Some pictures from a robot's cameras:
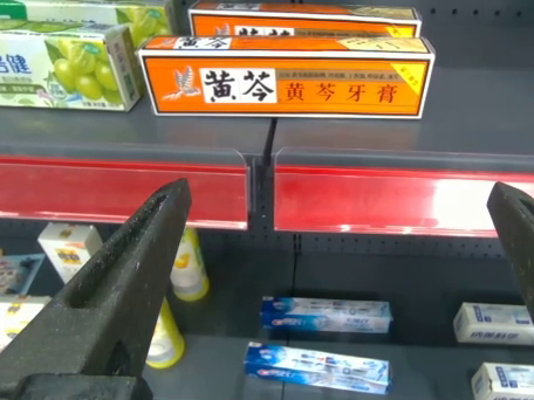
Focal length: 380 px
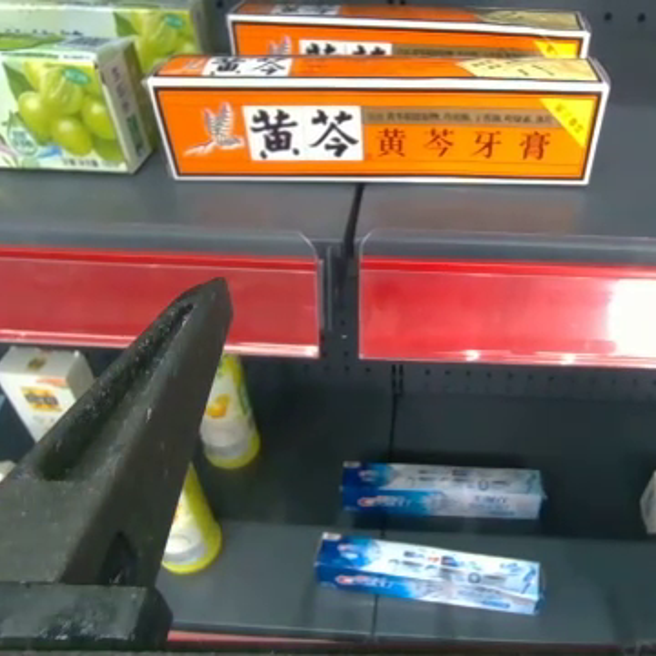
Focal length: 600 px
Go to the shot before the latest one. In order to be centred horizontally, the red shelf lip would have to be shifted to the left.
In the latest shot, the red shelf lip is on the right.
